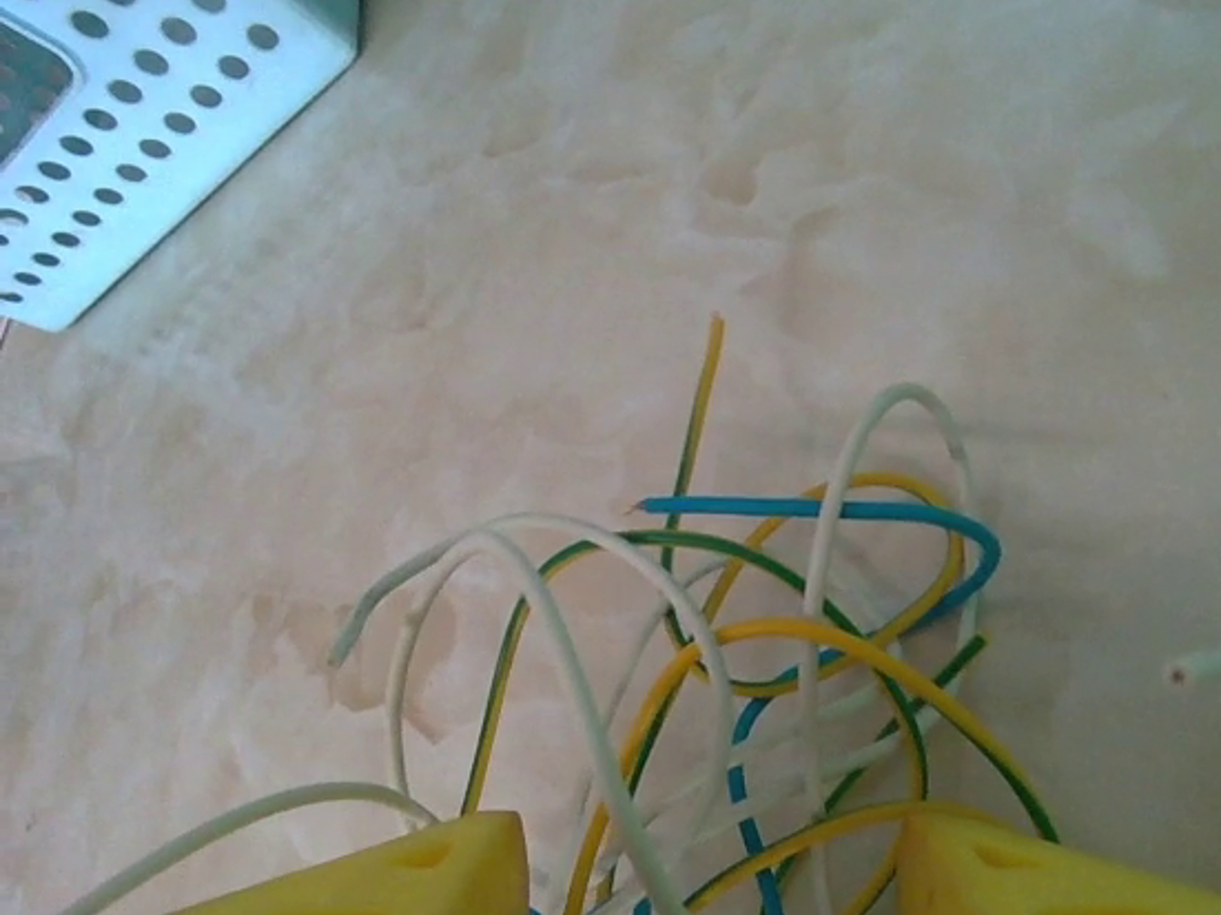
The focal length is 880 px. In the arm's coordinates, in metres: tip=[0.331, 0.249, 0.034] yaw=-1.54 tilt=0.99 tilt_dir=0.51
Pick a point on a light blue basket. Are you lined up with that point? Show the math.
Light blue basket: at (140, 91)
Where the gripper would land if lowered straight down: (786, 858)
Gap right in the image ≈ -0.186 m
Gap up in the image ≈ 0.212 m
Image right, in the arm's axes = (cos(yaw), sin(yaw)) = (cos(-1.54), sin(-1.54)) = (0.031, -1.000)
Image up, in the arm's axes = (-sin(yaw), cos(yaw)) = (1.000, 0.031)
Move = gap right * image right + gap up * image up = -0.186 * (0.031, -1.000) + 0.212 * (1.000, 0.031) = (0.206, 0.193) m
New position = tip + move = (0.331, 0.249) + (0.206, 0.193) = (0.537, 0.442) m
Distance to move = sqrt(0.206^2 + 0.193^2) = 0.282 m
Lined up (within 0.02 m)? 0.282 >= 0.02, so no
